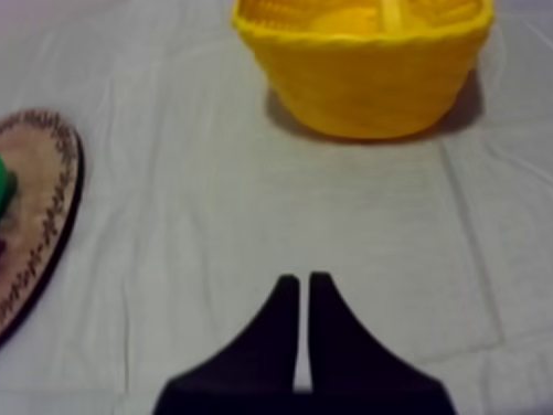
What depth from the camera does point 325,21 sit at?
41.7 cm

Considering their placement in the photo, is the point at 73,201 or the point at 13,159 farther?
the point at 13,159

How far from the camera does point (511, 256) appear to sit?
247mm

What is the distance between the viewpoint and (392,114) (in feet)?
0.944

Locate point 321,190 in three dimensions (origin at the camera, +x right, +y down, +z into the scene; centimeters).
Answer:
(3.2, -1.2, 30.7)

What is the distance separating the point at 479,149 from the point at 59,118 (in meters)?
0.409

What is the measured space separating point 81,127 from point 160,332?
255 millimetres

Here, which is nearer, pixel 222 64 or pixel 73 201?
pixel 73 201

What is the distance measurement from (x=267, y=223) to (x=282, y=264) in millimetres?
34

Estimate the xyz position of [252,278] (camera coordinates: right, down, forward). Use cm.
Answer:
(-1.6, 4.7, 27.9)

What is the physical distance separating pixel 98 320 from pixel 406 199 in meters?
0.236

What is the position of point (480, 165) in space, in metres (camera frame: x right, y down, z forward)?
(0.150, -0.032, 0.291)

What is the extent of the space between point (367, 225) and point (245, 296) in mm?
93

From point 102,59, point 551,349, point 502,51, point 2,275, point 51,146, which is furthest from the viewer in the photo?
point 102,59

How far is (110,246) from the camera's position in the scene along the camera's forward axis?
1.045 feet

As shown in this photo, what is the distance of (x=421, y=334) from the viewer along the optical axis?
0.234 m

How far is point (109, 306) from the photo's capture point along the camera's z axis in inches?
11.37

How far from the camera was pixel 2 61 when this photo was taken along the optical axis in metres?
0.579

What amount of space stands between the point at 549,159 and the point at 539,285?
0.360 feet

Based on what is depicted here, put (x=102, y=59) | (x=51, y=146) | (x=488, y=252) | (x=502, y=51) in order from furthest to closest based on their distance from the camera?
(x=102, y=59) > (x=51, y=146) > (x=502, y=51) > (x=488, y=252)

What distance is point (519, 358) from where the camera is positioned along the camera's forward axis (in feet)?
0.692

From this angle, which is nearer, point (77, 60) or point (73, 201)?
point (73, 201)

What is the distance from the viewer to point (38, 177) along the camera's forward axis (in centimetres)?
37.7
